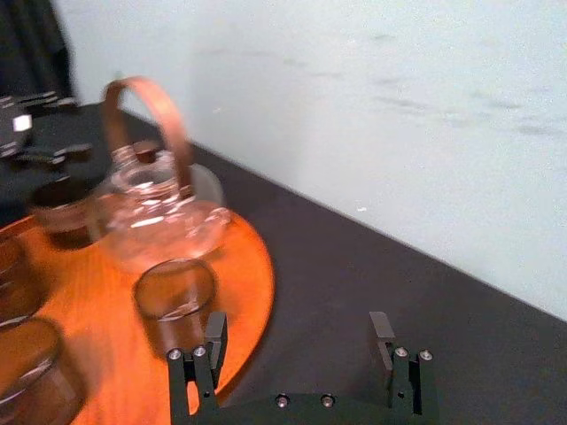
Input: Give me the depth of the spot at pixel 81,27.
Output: Approximately 79.4 cm
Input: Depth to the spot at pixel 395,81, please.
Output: Approximately 36.4 cm
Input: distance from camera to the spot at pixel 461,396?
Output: Approximately 27.9 cm
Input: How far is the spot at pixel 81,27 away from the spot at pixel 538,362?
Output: Approximately 102.0 cm
